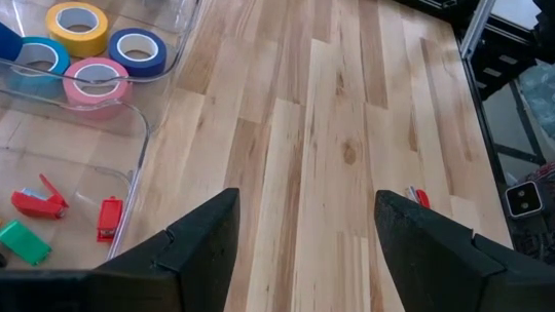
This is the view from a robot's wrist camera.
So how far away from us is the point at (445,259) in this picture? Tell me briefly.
Estimated at 70 millimetres.
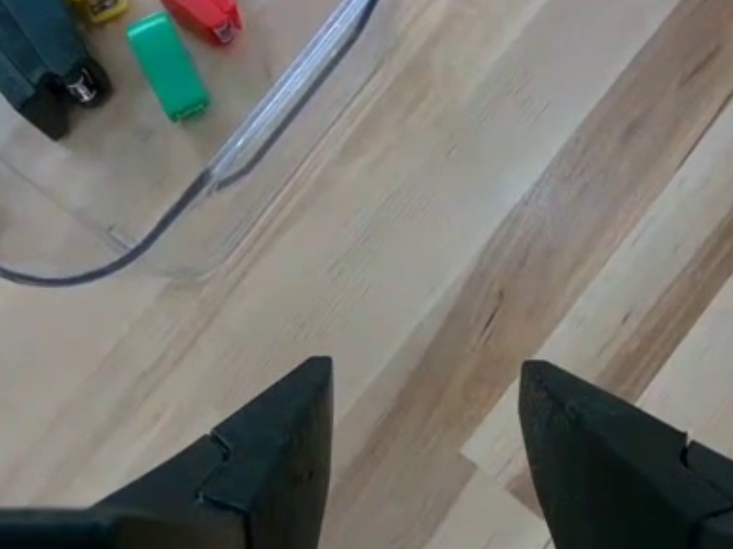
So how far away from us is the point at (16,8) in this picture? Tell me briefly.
Estimated at 224 millimetres.
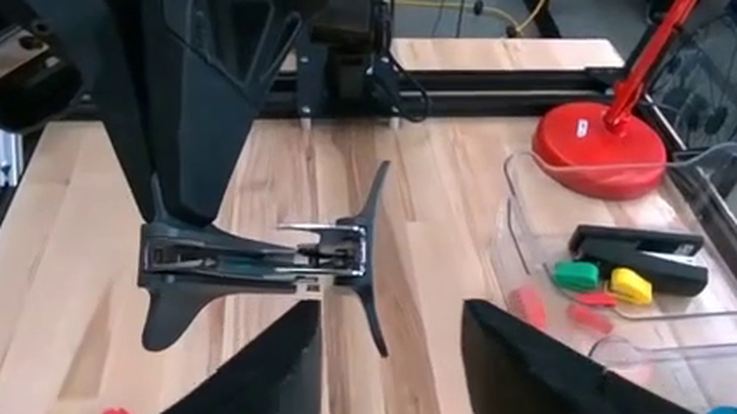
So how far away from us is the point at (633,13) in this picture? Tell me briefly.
Estimated at 2852 millimetres.
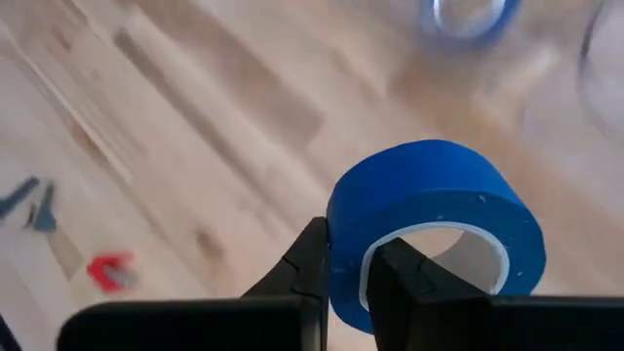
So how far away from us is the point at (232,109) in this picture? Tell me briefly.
Estimated at 285 millimetres.
